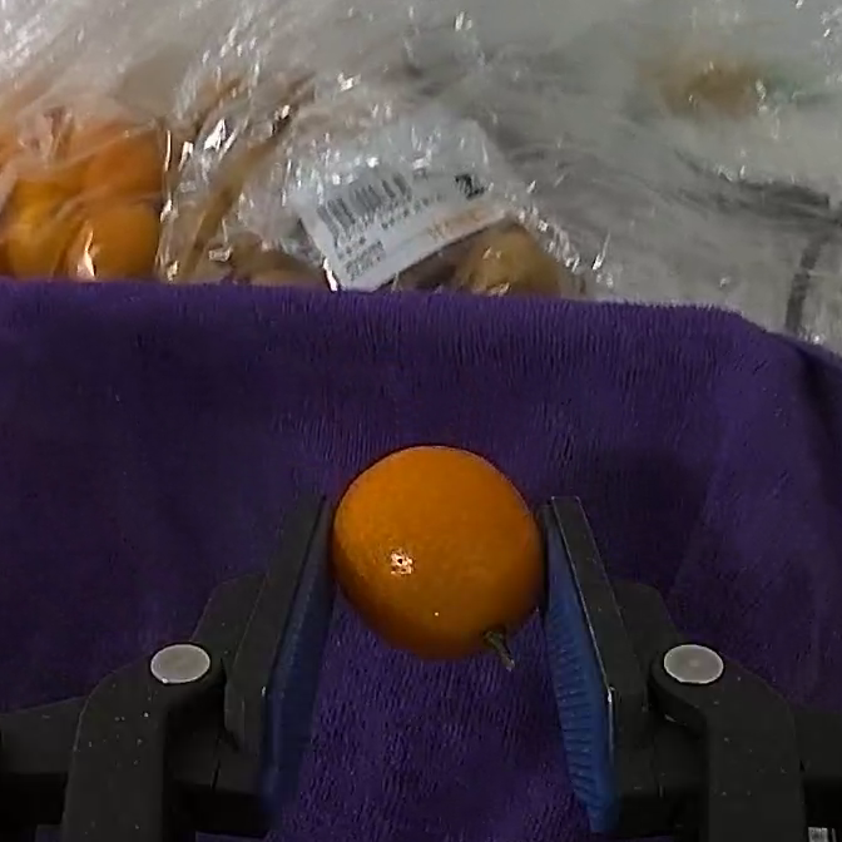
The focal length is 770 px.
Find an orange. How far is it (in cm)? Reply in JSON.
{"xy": [437, 556], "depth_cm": 10.2}
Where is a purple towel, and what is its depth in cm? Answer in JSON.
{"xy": [28, 484], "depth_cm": 19.0}
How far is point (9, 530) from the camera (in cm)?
18.1
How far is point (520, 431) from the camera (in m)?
0.16
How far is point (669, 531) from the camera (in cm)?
14.3
